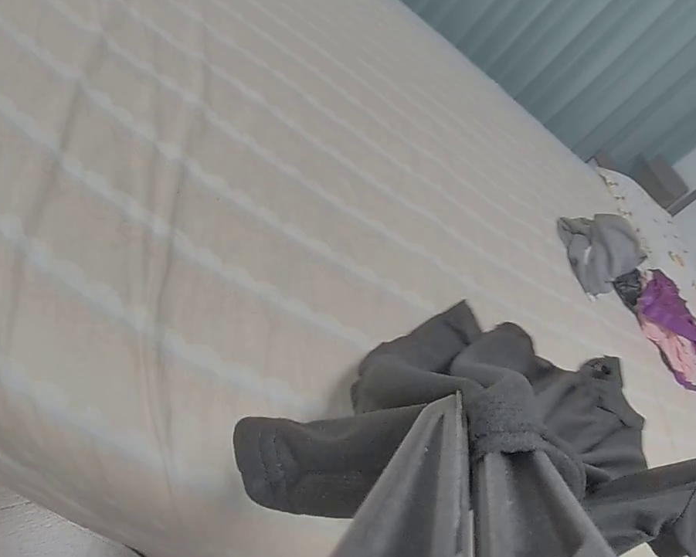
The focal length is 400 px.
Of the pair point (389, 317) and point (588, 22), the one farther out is point (588, 22).
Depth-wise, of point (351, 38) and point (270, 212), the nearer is point (270, 212).
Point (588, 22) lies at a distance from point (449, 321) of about 1.617 metres.
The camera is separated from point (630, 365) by 0.624 metres.
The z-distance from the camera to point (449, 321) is 0.413 metres.
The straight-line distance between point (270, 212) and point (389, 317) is 0.154 metres.
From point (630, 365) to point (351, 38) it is 0.854 metres.
